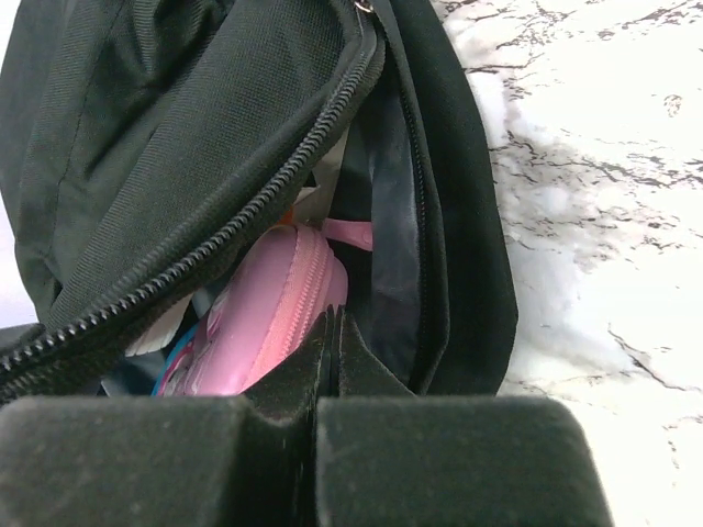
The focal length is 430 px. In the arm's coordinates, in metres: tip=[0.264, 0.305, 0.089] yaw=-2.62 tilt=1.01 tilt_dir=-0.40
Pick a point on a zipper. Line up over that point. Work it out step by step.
Zipper: pixel (20, 376)
Spot straight below the gripper: (383, 310)
Offset right in the image ≈ -0.009 m
Offset up in the image ≈ 0.004 m
Image right, in the arm's axes = (cos(yaw), sin(yaw)) = (cos(-2.62), sin(-2.62)) = (-0.867, -0.498)
Image up, in the arm's axes = (-sin(yaw), cos(yaw)) = (0.498, -0.867)
Move = offset right * image right + offset up * image up = -0.009 * (-0.867, -0.498) + 0.004 * (0.498, -0.867) = (0.010, 0.001) m
Goal = tip + move = (0.264, 0.305) + (0.010, 0.001) = (0.274, 0.306) m
Distance to move = sqrt(0.010^2 + 0.001^2) = 0.010 m
Lined up to begin with (within 0.02 m)? 0.010 < 0.02, so yes
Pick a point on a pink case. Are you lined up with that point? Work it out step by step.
Pink case: pixel (289, 277)
Spot straight below the gripper: (383, 310)
Offset right in the image ≈ -0.015 m
Offset up in the image ≈ 0.017 m
Image right, in the arm's axes = (cos(yaw), sin(yaw)) = (cos(-2.62), sin(-2.62)) = (-0.867, -0.498)
Image up, in the arm's axes = (-sin(yaw), cos(yaw)) = (0.498, -0.867)
Move = offset right * image right + offset up * image up = -0.015 * (-0.867, -0.498) + 0.017 * (0.498, -0.867) = (0.021, -0.007) m
Goal = tip + move = (0.264, 0.305) + (0.021, -0.007) = (0.285, 0.298) m
Distance to move = sqrt(0.021^2 + (-0.007)^2) = 0.022 m
Lined up (within 0.02 m)? 0.022 >= 0.02, so no
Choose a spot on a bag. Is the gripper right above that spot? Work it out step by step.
Bag: pixel (140, 120)
Spot straight below the gripper: (383, 310)
Offset right in the image ≈ -0.112 m
Offset up in the image ≈ 0.083 m
Image right, in the arm's axes = (cos(yaw), sin(yaw)) = (cos(-2.62), sin(-2.62)) = (-0.867, -0.498)
Image up, in the arm's axes = (-sin(yaw), cos(yaw)) = (0.498, -0.867)
Move = offset right * image right + offset up * image up = -0.112 * (-0.867, -0.498) + 0.083 * (0.498, -0.867) = (0.138, -0.016) m
Goal = tip + move = (0.264, 0.305) + (0.138, -0.016) = (0.402, 0.289) m
Distance to move = sqrt(0.138^2 + (-0.016)^2) = 0.139 m
Lined up (within 0.02 m)? 0.139 >= 0.02, so no
